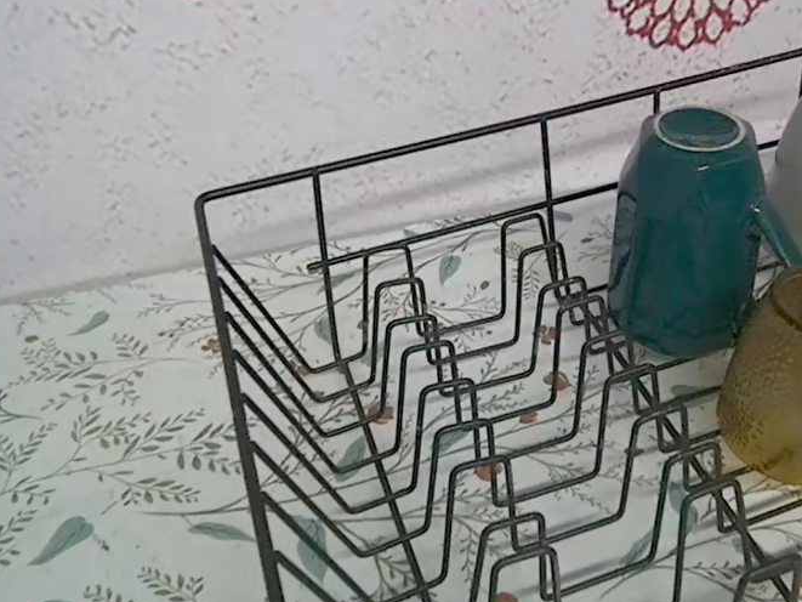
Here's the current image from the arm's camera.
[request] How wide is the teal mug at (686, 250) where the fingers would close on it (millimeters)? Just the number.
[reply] 92
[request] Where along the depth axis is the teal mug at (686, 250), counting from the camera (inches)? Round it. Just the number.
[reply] 17
